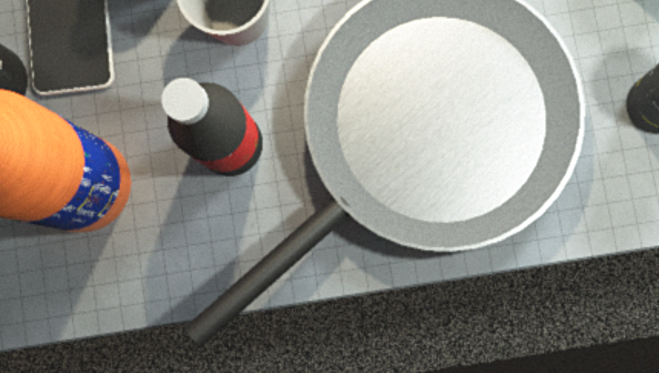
### Q: distance between the bottle at pixel 25,163 and the surface at 103,184?
The bottle at pixel 25,163 and the surface at 103,184 are 6.4in apart.

### What is the depth value of the surface at 492,100?
In this image, the depth of the surface at 492,100 is roughly 38.3in.

### Which of the surface at 341,20 and the bottle at pixel 25,163 is at the greater distance from the camera?
Comparing how far the surface at 341,20 and the bottle at pixel 25,163 are from the camera, the farther is the surface at 341,20.

### How much distance separates the camera from the surface at 16,48?
Along the camera's viewing axis, the surface at 16,48 is 39.6in out.

### Depth ordering question: the surface at 43,140 in front of the surface at 526,303 relative to the camera?
Yes

### Of the two, the surface at 103,184 and the surface at 69,372, which is closest to the camera?
Measured from the camera, the closer of the surface at 103,184 and the surface at 69,372 is the surface at 103,184.

### Estimate, in the real 3D scene, the distance from the surface at 16,48 to the surface at 69,372.
The surface at 69,372 lies at a distance from the surface at 16,48 of about 40.8in.

